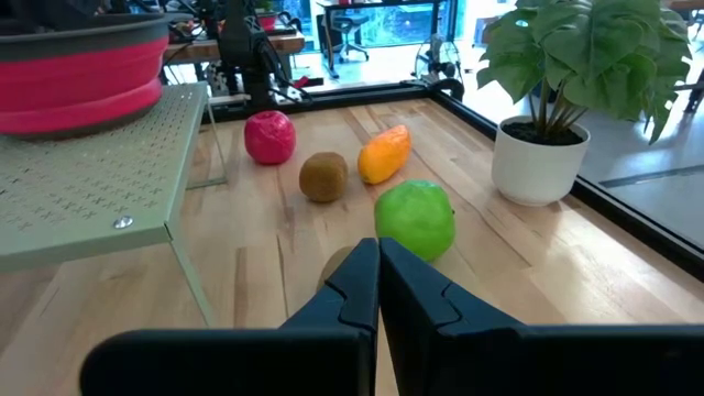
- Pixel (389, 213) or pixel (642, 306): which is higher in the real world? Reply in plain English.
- It's pixel (389, 213).
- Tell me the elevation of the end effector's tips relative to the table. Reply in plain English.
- The drop is 7 inches.
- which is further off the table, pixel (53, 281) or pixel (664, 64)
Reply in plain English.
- Pixel (664, 64) is higher.
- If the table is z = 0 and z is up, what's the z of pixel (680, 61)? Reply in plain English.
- Its height is 7 inches.
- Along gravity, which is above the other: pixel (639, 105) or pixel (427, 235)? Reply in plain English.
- It's pixel (639, 105).
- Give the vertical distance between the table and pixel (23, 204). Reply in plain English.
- Its height is 5 inches.
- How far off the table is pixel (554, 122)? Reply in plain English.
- Its height is 4 inches.
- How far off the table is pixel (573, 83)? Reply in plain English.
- Its height is 6 inches.
